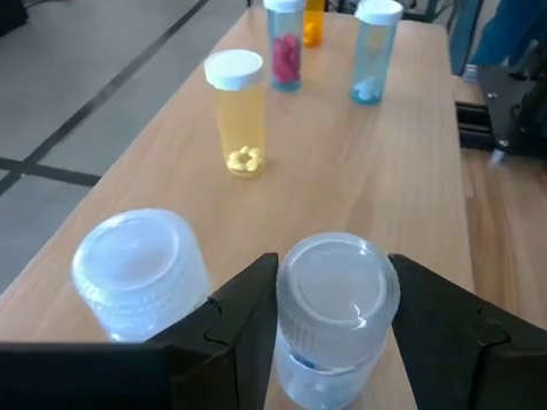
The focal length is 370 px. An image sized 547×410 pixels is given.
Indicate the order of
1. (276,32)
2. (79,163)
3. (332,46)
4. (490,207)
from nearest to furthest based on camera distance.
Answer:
(276,32), (332,46), (490,207), (79,163)

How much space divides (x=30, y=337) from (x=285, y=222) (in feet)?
0.34

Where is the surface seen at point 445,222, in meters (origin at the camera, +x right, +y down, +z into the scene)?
(0.079, 0.008, 0.164)

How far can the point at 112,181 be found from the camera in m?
0.19

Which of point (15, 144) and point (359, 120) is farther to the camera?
point (15, 144)

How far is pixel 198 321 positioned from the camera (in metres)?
0.07

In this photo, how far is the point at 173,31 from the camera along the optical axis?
242.6 cm

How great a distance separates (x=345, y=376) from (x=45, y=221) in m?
1.62

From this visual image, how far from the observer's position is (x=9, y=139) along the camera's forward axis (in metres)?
1.78

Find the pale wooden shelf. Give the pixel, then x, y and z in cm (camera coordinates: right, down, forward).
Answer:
(326, 171), at (2.8, -1.7, 18.9)

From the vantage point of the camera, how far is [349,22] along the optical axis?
0.989 ft

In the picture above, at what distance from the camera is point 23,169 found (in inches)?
64.72

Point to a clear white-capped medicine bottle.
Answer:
(336, 298)

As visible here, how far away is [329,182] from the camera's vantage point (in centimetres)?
18.4

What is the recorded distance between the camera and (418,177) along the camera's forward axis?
0.604 feet

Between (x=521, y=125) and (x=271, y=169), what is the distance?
35.4 centimetres

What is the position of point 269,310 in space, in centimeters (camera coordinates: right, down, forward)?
(-0.1, 2.4, 8.4)

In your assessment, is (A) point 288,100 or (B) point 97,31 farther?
(B) point 97,31

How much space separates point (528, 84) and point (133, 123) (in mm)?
1718
